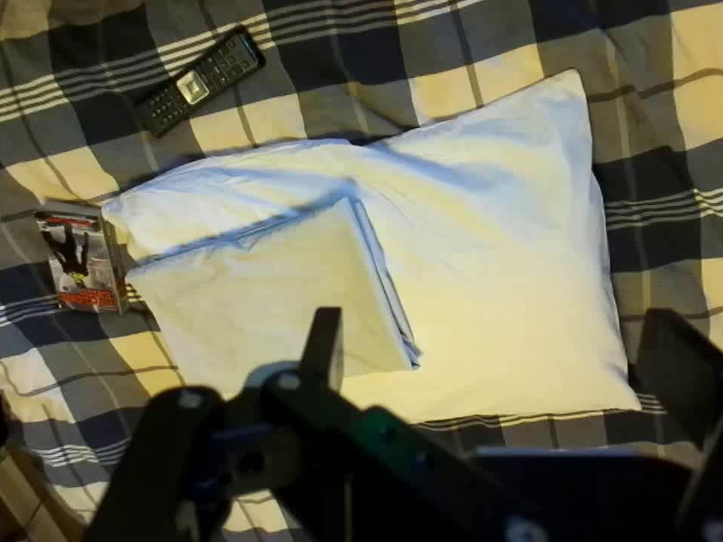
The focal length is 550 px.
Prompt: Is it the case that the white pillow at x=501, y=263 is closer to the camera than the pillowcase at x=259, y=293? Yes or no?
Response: yes

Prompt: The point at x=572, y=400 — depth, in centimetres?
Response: 73.8

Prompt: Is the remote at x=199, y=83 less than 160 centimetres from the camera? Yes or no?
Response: yes

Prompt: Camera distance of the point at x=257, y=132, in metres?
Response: 0.724

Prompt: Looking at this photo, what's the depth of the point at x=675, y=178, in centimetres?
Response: 65.1

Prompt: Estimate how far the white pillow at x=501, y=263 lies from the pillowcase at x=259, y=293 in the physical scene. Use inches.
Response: 12.6

